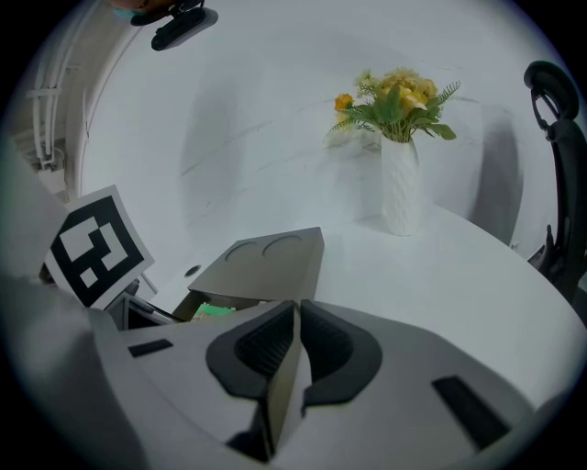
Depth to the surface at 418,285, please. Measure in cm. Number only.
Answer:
13.9
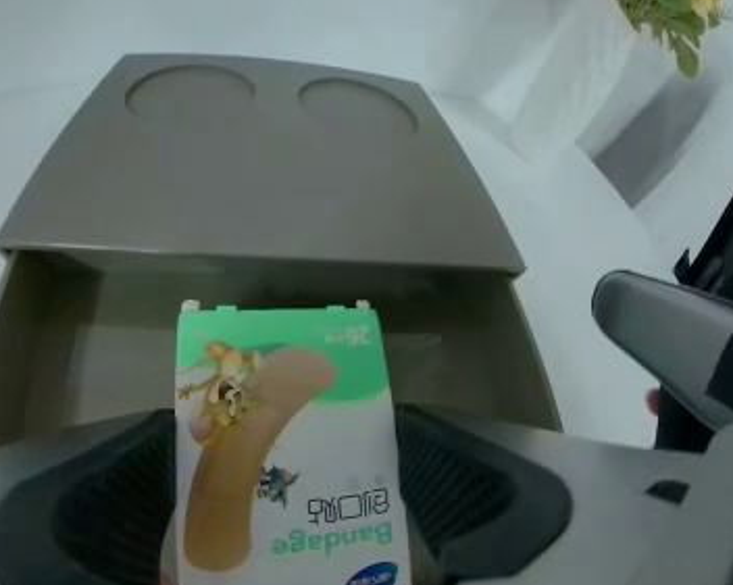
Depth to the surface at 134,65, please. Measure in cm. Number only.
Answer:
13.7
